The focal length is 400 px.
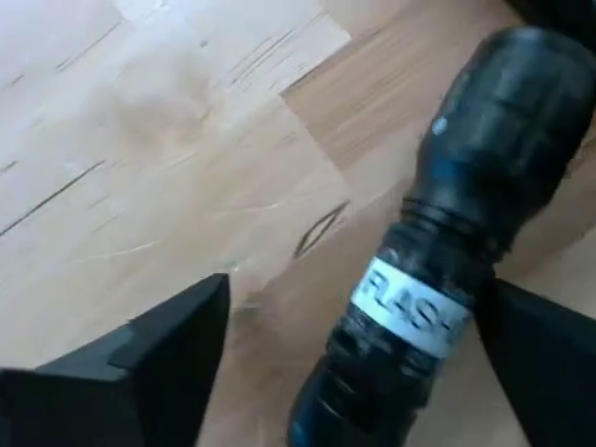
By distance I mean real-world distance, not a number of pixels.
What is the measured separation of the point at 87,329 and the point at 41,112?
0.066 metres

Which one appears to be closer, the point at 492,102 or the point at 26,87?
the point at 492,102

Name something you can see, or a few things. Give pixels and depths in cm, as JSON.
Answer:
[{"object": "black flashlight", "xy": [447, 273], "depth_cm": 8.3}]

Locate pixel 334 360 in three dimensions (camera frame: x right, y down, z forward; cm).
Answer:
(0.8, 3.1, 9.1)

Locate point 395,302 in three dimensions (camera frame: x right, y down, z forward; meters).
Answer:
(0.021, 0.017, 0.085)

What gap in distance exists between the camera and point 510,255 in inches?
4.16

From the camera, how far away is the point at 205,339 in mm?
90

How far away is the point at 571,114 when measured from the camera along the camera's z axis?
79 millimetres

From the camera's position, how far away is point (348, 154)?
0.113 m

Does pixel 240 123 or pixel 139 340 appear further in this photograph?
pixel 240 123

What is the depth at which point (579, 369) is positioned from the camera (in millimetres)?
65

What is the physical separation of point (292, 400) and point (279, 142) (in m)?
0.072

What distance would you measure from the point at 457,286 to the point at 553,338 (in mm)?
19

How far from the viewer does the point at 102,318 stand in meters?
0.117

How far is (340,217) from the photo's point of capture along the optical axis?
0.112 meters

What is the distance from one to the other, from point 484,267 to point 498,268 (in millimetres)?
26

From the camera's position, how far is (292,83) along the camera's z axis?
0.381 feet

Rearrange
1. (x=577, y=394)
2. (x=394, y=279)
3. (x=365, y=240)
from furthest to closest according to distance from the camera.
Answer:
(x=365, y=240), (x=394, y=279), (x=577, y=394)
